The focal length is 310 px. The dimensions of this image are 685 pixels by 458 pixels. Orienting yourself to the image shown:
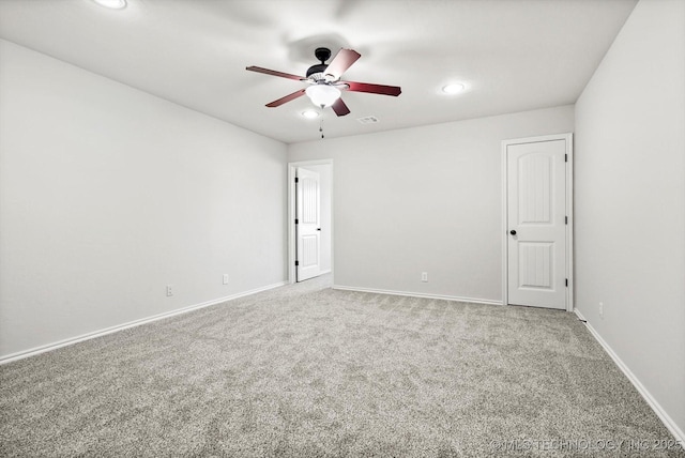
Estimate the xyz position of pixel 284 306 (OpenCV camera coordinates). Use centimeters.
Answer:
(-73, 98, 393)

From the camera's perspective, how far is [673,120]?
1.53 m

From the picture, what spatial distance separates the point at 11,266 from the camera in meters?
2.38

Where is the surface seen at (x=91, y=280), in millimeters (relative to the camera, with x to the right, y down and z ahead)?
(-2293, 474, 2850)

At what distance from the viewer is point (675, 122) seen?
4.97 ft

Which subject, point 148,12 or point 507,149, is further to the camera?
point 507,149

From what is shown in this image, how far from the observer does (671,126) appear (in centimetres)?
155

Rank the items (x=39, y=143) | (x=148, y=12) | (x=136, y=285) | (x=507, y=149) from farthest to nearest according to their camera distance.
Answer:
(x=507, y=149)
(x=136, y=285)
(x=39, y=143)
(x=148, y=12)

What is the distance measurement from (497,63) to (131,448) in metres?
3.58

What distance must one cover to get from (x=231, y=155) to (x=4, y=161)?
2.31 metres

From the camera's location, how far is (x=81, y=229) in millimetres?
2783

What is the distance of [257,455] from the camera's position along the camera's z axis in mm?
1392

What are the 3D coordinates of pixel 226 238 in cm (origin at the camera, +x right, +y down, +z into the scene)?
(-160, 13, 430)

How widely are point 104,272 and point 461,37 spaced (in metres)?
3.68

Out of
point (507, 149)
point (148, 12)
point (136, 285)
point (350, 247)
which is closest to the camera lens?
point (148, 12)

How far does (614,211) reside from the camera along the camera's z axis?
7.60 ft

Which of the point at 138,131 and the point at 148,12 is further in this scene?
the point at 138,131

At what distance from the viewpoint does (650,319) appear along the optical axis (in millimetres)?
1765

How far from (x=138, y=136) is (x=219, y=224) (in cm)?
140

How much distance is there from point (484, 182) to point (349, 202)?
6.43ft

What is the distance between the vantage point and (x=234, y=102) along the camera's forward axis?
3.55 metres

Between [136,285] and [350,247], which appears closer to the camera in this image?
[136,285]

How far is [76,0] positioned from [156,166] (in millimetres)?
1693
